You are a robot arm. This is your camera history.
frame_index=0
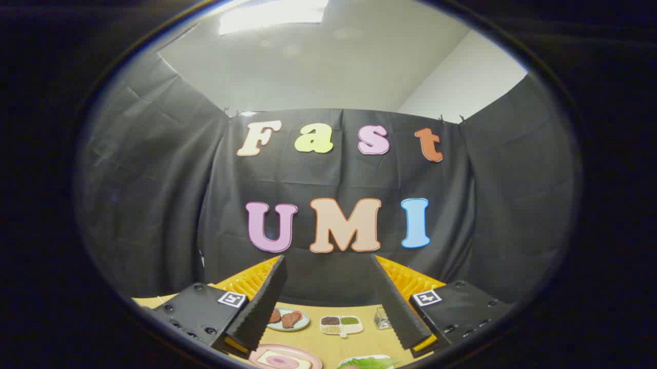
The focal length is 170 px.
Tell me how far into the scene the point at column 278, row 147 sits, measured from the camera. 0.98 meters
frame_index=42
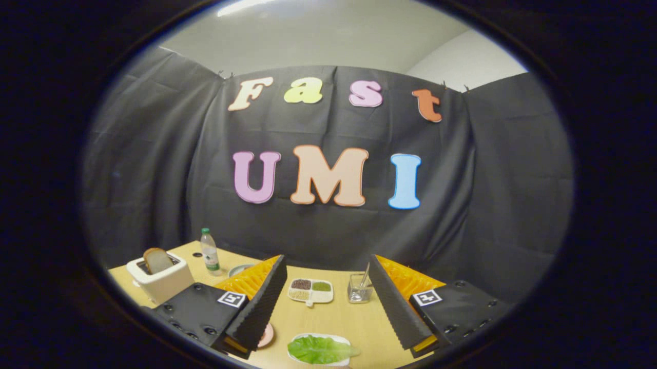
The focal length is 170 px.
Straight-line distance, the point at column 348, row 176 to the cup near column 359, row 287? 0.57 meters
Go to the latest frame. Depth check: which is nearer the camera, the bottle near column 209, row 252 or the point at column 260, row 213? the bottle near column 209, row 252
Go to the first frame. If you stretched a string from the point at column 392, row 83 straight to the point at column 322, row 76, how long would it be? 0.94 meters
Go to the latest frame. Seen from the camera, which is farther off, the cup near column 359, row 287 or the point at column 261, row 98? the point at column 261, row 98
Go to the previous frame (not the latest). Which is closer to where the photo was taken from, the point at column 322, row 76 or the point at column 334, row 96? the point at column 322, row 76
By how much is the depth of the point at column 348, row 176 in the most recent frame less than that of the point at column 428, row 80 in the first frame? 0.57 meters
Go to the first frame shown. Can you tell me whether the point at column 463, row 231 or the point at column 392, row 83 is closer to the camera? the point at column 463, row 231
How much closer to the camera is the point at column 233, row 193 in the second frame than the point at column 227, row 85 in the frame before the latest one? 0.77 meters
